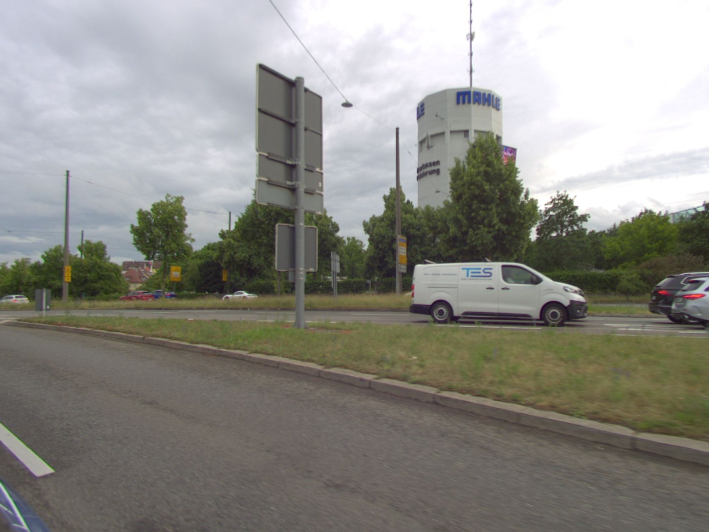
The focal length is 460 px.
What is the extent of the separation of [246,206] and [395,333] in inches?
1037

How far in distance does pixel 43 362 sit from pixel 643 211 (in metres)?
85.5

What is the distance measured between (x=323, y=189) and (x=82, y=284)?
72743 millimetres

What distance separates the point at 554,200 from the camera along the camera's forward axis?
50.0 m

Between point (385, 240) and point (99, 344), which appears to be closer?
point (99, 344)

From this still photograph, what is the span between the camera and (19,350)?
32.9 ft

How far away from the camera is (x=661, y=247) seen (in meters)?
65.6

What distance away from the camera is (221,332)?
1040 cm

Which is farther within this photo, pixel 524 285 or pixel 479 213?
pixel 479 213

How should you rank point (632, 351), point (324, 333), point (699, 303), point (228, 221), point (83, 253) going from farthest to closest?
point (83, 253), point (228, 221), point (699, 303), point (324, 333), point (632, 351)

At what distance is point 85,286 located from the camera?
71281mm

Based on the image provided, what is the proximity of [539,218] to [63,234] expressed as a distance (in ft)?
130

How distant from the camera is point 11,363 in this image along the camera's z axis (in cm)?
832

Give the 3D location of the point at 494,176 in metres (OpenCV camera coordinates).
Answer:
(8.18, -5.05, 26.54)

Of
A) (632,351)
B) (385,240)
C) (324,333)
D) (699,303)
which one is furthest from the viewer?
(385,240)

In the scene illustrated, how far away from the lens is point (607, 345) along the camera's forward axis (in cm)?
694

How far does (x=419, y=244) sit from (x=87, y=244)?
52.5 meters

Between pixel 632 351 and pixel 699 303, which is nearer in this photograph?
pixel 632 351

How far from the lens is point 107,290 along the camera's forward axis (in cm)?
7022

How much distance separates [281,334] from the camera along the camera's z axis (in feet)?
30.4

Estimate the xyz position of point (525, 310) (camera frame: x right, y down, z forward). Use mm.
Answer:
(4930, 1255, 13083)

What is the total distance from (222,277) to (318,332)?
53822 millimetres

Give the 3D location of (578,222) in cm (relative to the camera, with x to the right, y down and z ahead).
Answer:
(2440, -460, 4925)
